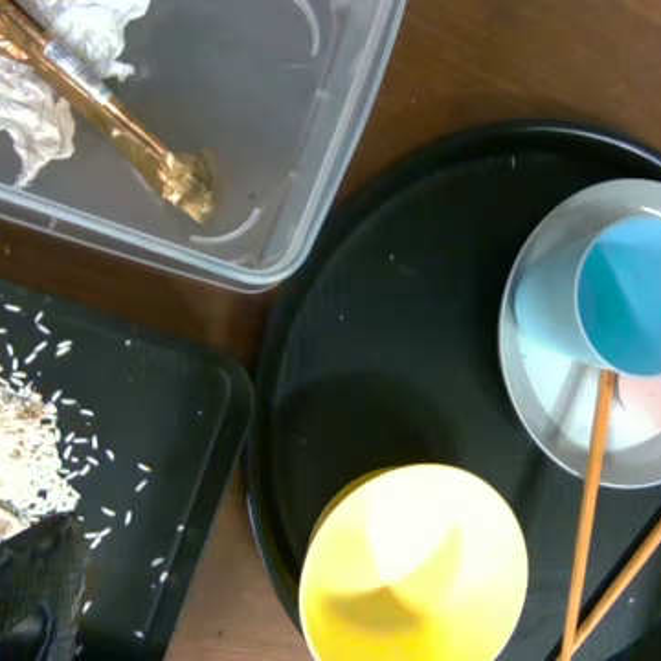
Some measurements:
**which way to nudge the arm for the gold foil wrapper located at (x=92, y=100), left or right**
Easy: left.

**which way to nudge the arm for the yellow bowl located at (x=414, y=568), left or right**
Easy: right.

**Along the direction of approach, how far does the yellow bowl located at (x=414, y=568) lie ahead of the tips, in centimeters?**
Looks like 17.7 cm.

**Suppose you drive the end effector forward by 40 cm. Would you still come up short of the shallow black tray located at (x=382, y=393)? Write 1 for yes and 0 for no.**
0

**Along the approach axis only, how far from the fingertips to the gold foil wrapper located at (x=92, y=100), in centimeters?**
Estimated 20.6 cm.

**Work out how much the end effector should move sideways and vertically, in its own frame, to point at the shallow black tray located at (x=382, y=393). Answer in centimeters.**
Shift 0.1 cm right and 11.0 cm down.

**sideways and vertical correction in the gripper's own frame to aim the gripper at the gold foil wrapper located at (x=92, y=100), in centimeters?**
It's 12.6 cm left and 4.9 cm up in the gripper's frame.

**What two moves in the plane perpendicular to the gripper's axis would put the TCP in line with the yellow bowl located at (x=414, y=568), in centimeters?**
In gripper coordinates, pointing the fingers straight at the yellow bowl located at (x=414, y=568) calls for a shift of 1.9 cm right and 20.0 cm down.

